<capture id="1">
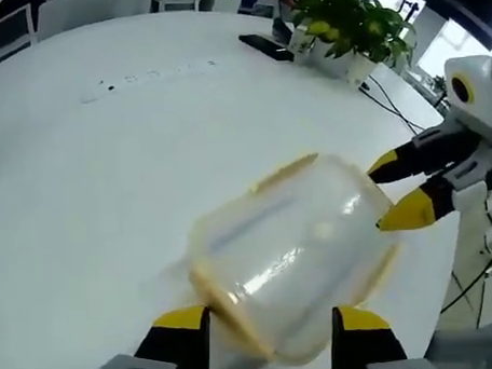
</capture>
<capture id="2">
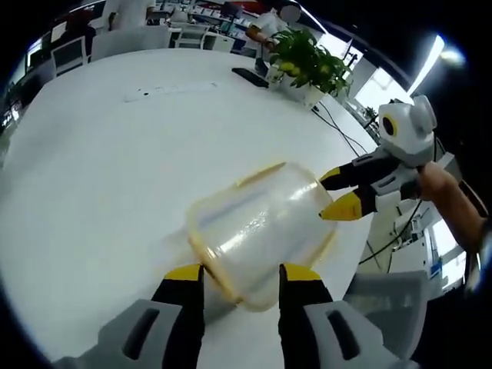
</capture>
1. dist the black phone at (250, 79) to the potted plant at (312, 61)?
25.7 cm
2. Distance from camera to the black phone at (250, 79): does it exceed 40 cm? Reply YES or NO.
YES
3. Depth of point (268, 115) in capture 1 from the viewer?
34.5 cm
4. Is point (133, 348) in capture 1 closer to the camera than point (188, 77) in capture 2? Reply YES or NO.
YES
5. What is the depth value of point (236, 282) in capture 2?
11.4 cm
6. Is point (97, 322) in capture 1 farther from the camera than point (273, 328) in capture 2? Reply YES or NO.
NO
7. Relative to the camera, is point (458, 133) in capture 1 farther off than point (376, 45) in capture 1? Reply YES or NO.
NO
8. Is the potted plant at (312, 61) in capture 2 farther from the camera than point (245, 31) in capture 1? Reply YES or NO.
NO
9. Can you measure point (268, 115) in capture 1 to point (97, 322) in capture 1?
33.9 cm
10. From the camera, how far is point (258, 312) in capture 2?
15.6 cm
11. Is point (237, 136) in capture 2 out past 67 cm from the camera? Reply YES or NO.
NO
